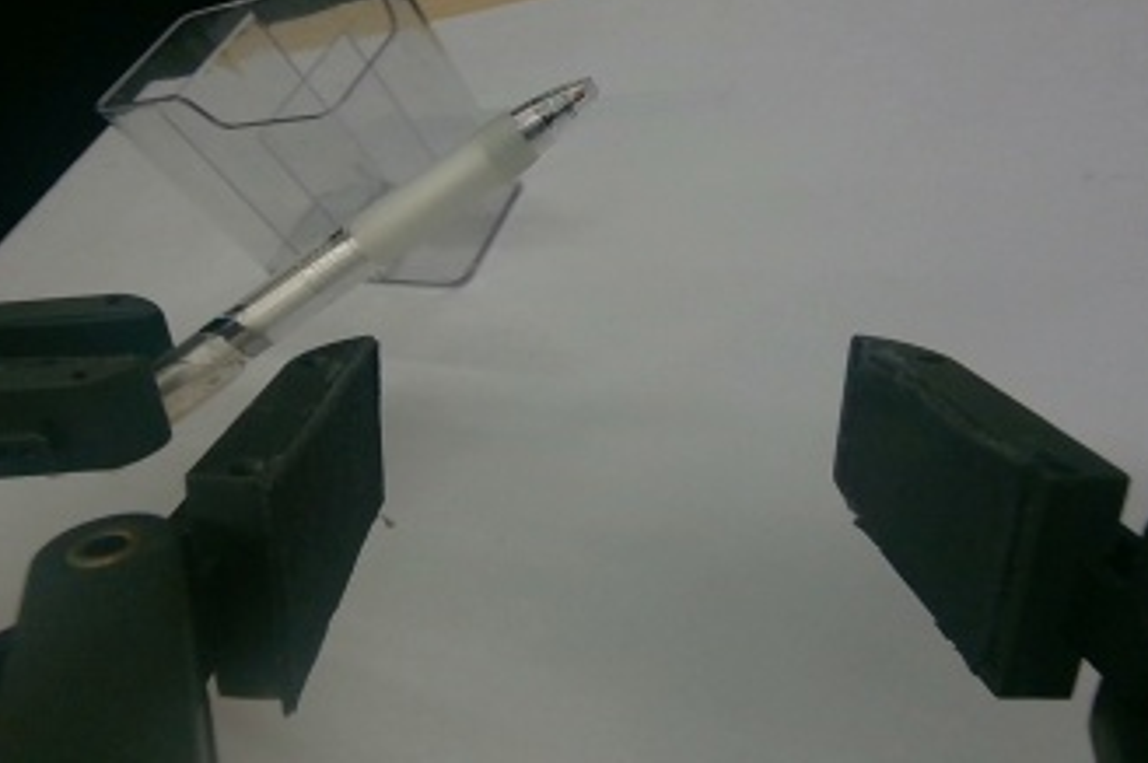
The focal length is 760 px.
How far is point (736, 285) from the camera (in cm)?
23.9
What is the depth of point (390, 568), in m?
0.231
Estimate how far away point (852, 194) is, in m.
0.241
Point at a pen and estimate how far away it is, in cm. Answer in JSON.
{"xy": [201, 369], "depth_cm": 16.1}
